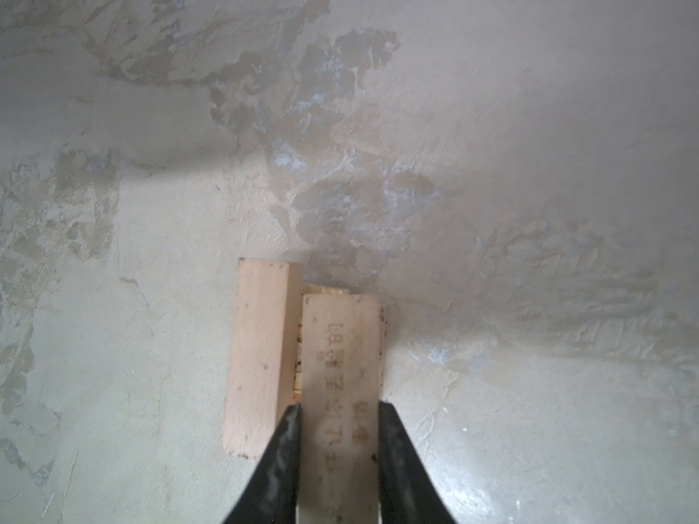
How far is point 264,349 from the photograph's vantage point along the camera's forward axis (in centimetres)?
11.6

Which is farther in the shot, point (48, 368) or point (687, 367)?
point (48, 368)

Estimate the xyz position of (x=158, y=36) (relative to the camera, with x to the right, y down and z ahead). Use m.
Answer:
(-0.142, -0.157, 0.213)

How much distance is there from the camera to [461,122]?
0.16 m

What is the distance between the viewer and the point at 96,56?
228mm

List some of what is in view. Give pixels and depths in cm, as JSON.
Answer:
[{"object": "printed plank", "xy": [340, 346], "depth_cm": 9.3}, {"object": "plain top plank", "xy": [261, 346], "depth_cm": 11.6}]

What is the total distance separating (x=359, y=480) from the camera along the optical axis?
66 mm

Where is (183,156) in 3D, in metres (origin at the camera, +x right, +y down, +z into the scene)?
(-0.117, -0.069, 0.202)

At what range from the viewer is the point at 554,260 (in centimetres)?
14.5

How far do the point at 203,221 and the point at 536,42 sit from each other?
0.21 m

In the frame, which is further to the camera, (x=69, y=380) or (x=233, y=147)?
(x=69, y=380)

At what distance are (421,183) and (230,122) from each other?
0.13m

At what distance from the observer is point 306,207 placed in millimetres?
178

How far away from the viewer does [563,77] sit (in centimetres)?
14.7

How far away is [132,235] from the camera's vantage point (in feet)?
0.69

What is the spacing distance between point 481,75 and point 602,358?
14.2 centimetres

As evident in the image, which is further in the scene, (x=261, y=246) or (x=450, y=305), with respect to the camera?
(x=261, y=246)

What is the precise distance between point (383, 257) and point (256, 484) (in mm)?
119
